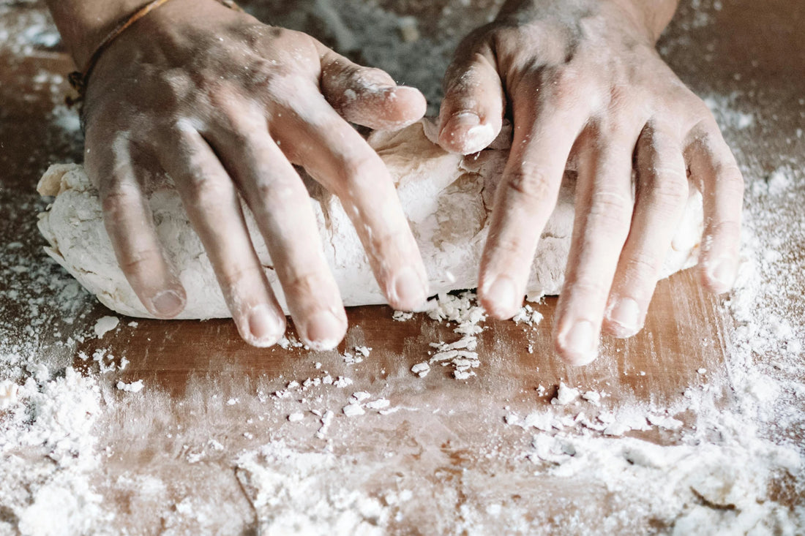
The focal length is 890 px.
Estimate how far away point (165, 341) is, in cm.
36.5
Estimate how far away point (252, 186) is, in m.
0.31
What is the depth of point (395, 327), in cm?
37.1
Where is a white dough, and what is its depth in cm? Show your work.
Location: (419, 191)
Edges: (47, 240), (699, 210)
Apparent span = sqrt((699 - 47)^2 + (240 - 210)^2) = 653 px
True span: about 26.5 cm
Depth = focal length * true span / apparent span = 890 * 26.5 / 653 = 36.1 cm
